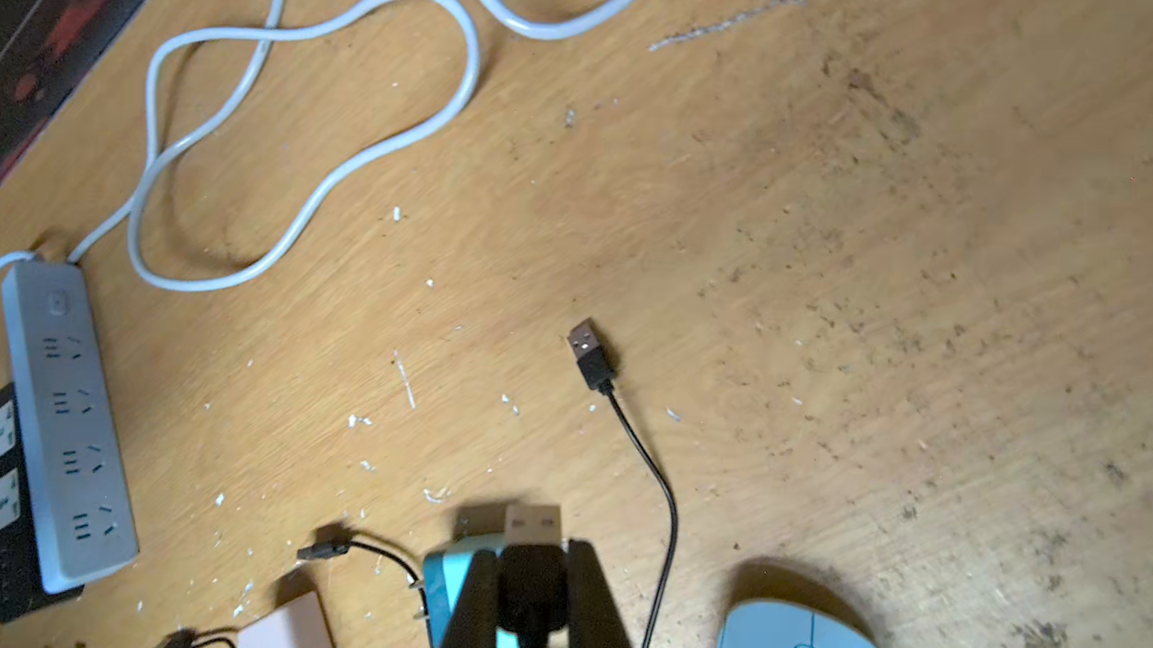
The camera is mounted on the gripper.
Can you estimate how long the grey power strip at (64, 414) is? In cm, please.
22.8 centimeters
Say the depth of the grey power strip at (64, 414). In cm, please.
35.6 centimeters
